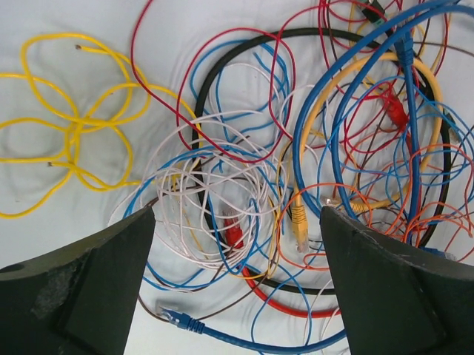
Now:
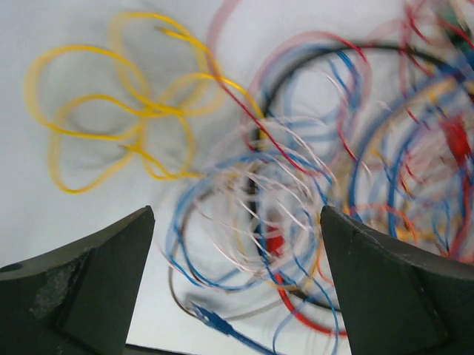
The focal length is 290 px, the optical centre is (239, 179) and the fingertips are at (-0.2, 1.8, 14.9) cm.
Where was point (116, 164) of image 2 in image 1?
[59, 183]
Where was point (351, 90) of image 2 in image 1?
[279, 77]
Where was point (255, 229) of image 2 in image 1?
[210, 226]
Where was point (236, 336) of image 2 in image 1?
[210, 333]
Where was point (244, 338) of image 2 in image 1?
[219, 334]
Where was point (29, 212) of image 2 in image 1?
out of view
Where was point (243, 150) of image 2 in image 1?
[182, 150]
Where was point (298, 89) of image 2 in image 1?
[228, 84]
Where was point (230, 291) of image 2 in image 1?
[196, 290]
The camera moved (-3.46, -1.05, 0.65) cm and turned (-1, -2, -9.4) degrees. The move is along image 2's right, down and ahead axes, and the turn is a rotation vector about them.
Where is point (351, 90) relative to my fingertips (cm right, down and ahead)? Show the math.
Same point in image 1: (279, 77)
Lens distortion: small
Without the rotation = (279, 77) rotated by (1, 2, 9.4) degrees = (306, 79)
Parallax in x = 306 - 351 = -45 px
Pixels from centre = 306 - 239 = 67 px
Depth = (focal length * move right - pixels from centre * move ahead) / parallax = (290 * (-3.46) - 67 * 0.65) / (-45) = (-1003.4 - 43.55) / (-45) = -1046.95 / (-45) = 23.3 cm
Right of the camera = (x - centre x) * depth / focal length = (351 - 239) * 23.3 / 290 = 9.0 cm
Down from the camera = (y - centre y) * depth / focal length = (90 - 179) * 23.3 / 290 = -7.2 cm
From the fingertips = (right, down, depth) - fingertips = (9.0, -7.2, 23.3) - (-0.2, 1.8, 14.9) = (9.2, -9.0, 8.4) cm
If I closed now, would that point be between the fingertips? no
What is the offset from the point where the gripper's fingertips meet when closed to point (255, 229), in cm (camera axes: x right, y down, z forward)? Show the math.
Same point in image 1: (210, 226)
Lens distortion: small
Without the rotation = (210, 226) rotated by (1, 2, 9.4) degrees = (213, 216)
Parallax in x = 213 - 255 = -42 px
Pixels from centre = 213 - 239 = -26 px
Depth = (focal length * move right - pixels from centre * move ahead) / parallax = (290 * (-3.46) - (-26) * 0.65) / (-42) = (-1003.4 - (-16.9)) / (-42) = -986.5 / (-42) = 23.5 cm
Right of the camera = (x - centre x) * depth / focal length = (255 - 239) * 23.5 / 290 = 1.3 cm
Down from the camera = (y - centre y) * depth / focal length = (229 - 179) * 23.5 / 290 = 4.1 cm
From the fingertips = (right, down, depth) - fingertips = (1.3, 4.1, 23.5) - (-0.2, 1.8, 14.9) = (1.5, 2.3, 8.6) cm
If I closed now, would that point be between the fingertips? no
